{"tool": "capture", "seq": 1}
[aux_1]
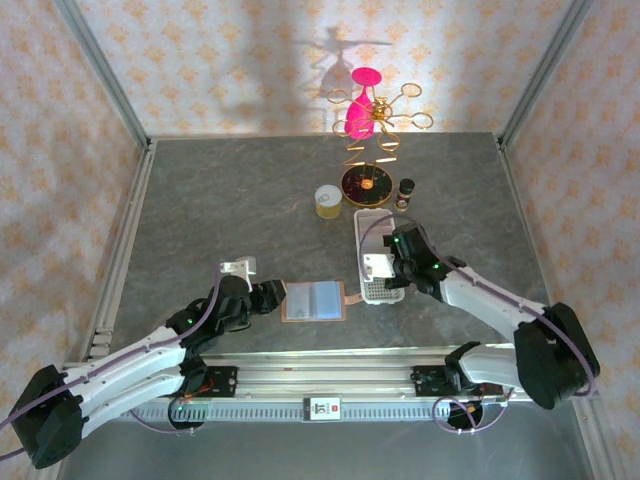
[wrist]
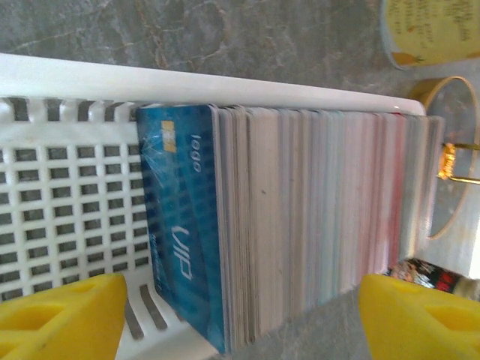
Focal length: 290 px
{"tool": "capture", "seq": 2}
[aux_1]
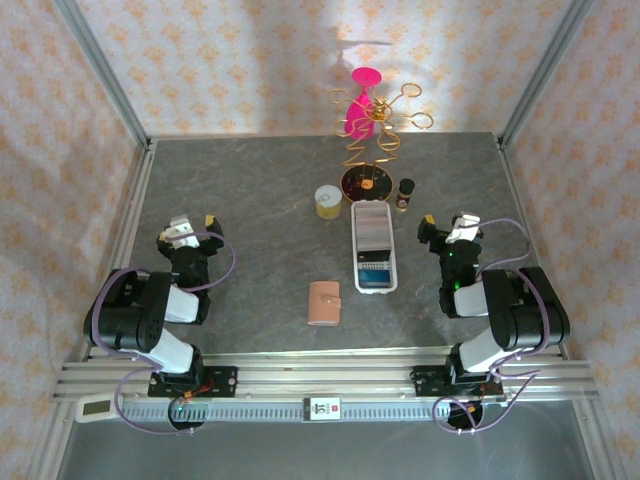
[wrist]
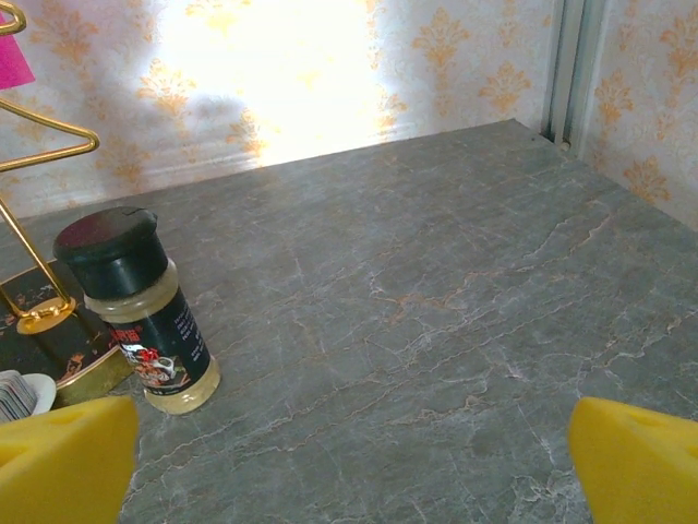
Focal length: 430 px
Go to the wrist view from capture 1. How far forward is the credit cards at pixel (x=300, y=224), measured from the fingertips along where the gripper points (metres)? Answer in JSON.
{"value_m": 0.023}
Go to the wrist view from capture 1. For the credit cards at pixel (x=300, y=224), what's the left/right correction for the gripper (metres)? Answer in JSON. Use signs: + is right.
{"right_m": 0.021}
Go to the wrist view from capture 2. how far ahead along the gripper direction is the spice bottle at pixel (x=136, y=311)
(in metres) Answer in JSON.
{"value_m": 0.088}
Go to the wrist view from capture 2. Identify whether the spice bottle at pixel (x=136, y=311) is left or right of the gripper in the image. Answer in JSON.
{"value": "left"}
